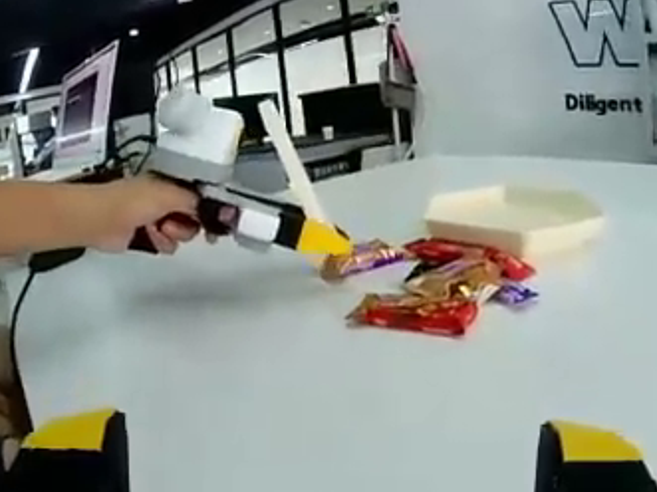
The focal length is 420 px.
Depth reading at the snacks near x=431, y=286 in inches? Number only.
12.1

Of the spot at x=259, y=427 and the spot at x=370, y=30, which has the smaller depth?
spot at x=259, y=427

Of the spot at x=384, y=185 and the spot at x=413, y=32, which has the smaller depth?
spot at x=384, y=185

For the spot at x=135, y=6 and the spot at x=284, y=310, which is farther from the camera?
spot at x=135, y=6

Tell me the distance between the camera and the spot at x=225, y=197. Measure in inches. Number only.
12.5

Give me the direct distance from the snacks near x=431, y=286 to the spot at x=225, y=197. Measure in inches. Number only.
6.8

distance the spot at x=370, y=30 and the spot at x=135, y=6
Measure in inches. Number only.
126.4

